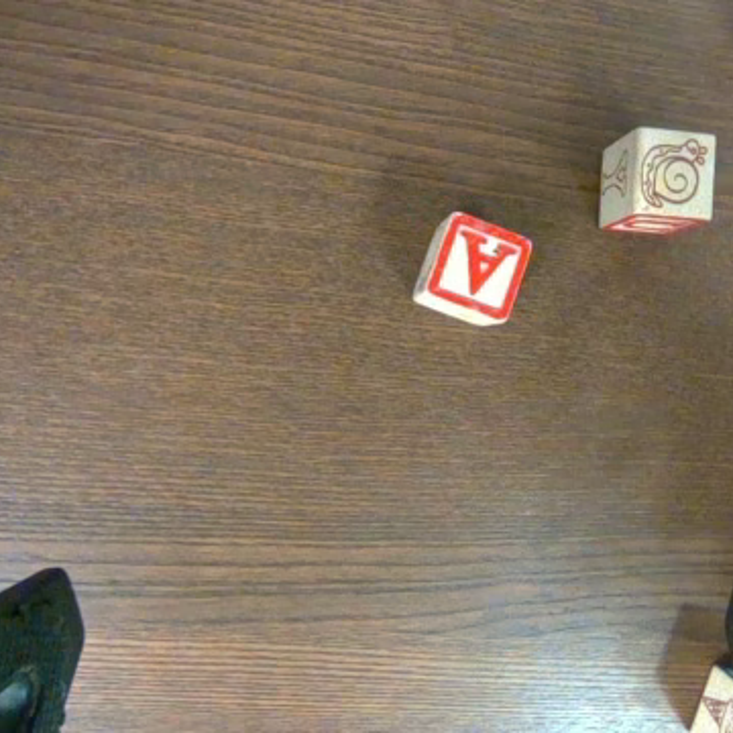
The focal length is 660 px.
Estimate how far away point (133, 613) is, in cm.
23.9
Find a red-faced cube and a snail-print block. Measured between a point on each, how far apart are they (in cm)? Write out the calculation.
Red-faced cube: pixel (477, 261), depth ≈ 22.4 cm
Snail-print block: pixel (658, 163), depth ≈ 23.2 cm
Difference in the image plane ≈ 7.4 cm
Depth difference = 23.2 - 22.4 = 0.8 cm
Distance = sqrt(difference in the image plane^2 + depth difference^2) = sqrt(7.4^2 + 0.8^2) = 7.4 cm
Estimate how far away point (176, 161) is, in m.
0.241
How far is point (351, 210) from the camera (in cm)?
25.0
